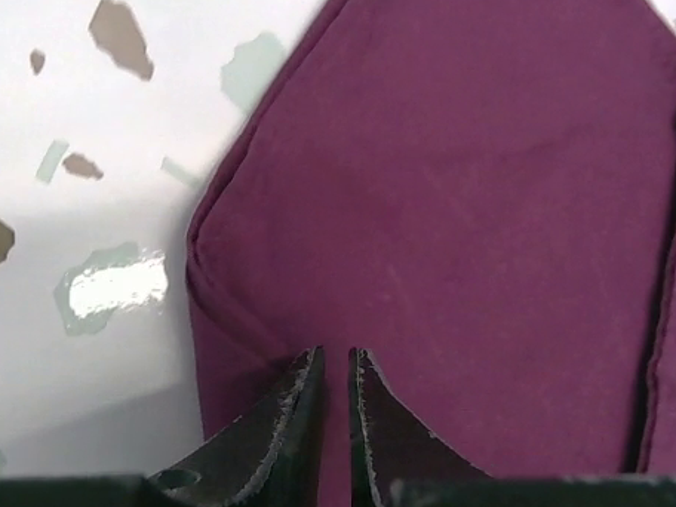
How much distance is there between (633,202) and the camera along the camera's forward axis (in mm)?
235

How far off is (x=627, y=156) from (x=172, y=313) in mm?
194

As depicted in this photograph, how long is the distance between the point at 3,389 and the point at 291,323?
6.6cm

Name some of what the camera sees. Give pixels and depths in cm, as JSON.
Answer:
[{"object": "pack", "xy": [479, 165], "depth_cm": 19.3}]

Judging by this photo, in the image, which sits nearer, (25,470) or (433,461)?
(433,461)

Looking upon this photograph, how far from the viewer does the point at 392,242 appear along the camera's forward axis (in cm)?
17.2

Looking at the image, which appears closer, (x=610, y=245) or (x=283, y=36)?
(x=283, y=36)

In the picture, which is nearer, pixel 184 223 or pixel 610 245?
pixel 184 223

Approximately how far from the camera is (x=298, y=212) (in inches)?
6.19

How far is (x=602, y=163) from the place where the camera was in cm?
22.7

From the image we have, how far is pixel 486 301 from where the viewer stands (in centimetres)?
19.0

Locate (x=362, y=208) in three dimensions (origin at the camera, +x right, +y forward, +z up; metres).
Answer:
(0.007, 0.168, 0.013)

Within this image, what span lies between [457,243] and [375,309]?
0.038m

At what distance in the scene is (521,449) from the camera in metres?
0.193

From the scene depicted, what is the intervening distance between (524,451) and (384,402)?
0.114 meters

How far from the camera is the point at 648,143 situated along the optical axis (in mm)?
244

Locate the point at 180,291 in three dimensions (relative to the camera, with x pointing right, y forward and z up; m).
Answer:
(-0.039, 0.146, -0.009)

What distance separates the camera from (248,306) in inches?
5.89
